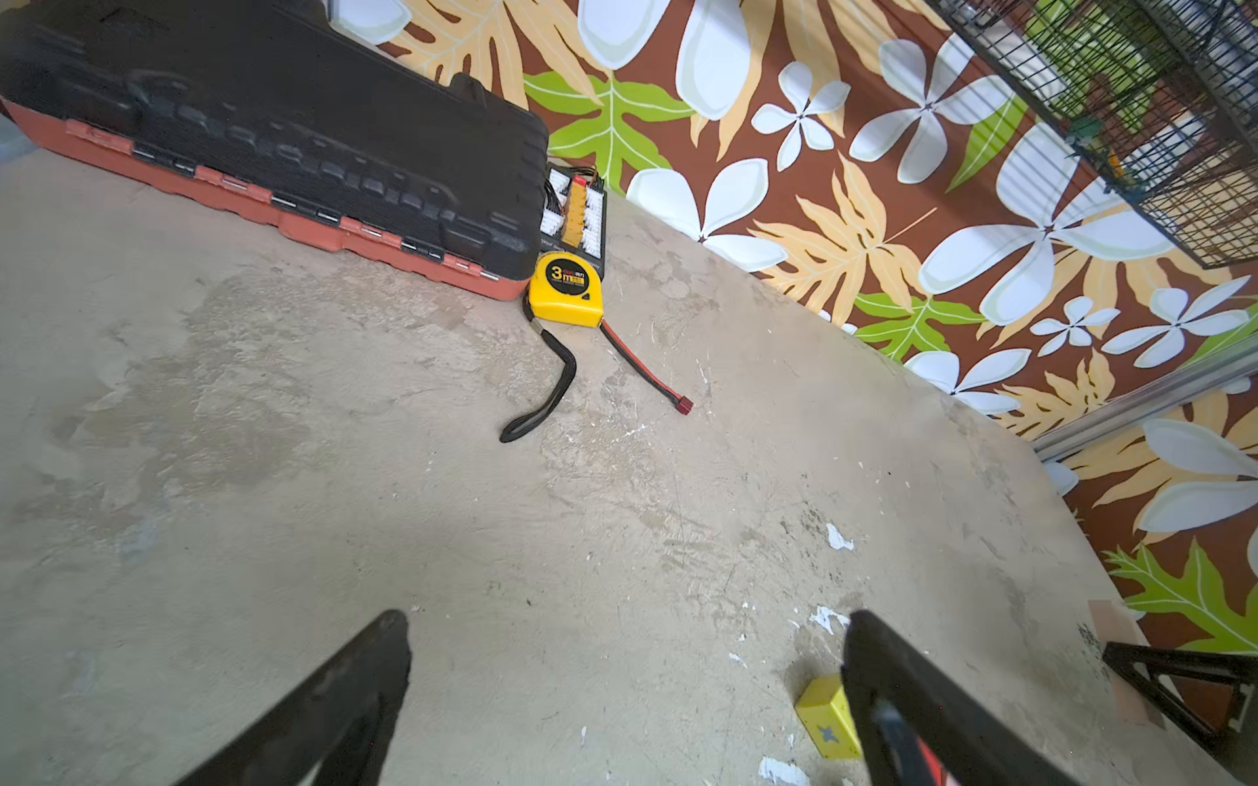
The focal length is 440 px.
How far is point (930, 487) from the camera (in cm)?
50.0
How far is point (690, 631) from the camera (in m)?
0.26
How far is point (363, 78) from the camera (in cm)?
30.2
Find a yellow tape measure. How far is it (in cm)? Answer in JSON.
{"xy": [565, 290], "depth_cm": 33.8}
